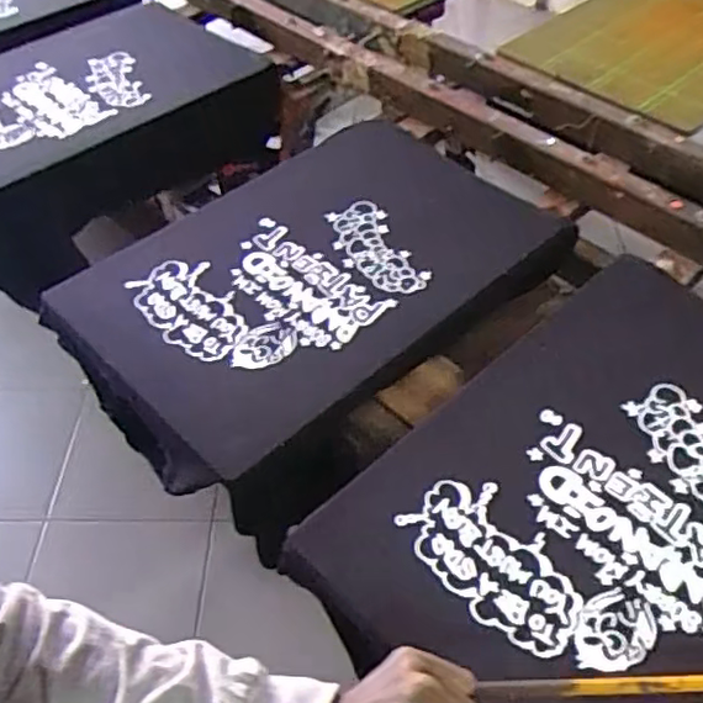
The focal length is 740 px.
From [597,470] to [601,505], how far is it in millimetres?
40

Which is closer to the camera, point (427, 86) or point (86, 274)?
point (86, 274)

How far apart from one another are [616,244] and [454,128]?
12.66 inches

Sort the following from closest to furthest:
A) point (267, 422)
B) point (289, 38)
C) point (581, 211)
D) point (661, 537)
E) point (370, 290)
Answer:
point (661, 537)
point (267, 422)
point (370, 290)
point (581, 211)
point (289, 38)

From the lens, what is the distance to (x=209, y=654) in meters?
0.455

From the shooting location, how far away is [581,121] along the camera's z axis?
1.164m

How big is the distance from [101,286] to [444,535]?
0.534 meters

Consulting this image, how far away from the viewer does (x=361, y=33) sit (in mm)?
1349

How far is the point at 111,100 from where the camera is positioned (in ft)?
4.014

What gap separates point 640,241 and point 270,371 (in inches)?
21.77

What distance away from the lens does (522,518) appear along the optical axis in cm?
73.7

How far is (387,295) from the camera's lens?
944 mm

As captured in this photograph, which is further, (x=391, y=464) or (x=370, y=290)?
(x=370, y=290)

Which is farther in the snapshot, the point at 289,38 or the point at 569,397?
the point at 289,38

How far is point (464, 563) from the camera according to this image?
0.704m

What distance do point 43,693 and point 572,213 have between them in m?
0.909

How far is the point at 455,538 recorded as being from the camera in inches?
28.39

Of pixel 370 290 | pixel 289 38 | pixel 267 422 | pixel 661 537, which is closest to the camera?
pixel 661 537

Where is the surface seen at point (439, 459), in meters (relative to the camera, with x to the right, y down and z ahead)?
(0.093, 0.114, 0.787)

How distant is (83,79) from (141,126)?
0.151m

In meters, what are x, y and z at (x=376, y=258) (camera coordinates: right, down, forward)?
(0.034, -0.124, 0.988)

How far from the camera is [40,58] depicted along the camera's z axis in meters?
1.307

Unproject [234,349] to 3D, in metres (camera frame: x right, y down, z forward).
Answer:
(-0.138, -0.002, 0.881)
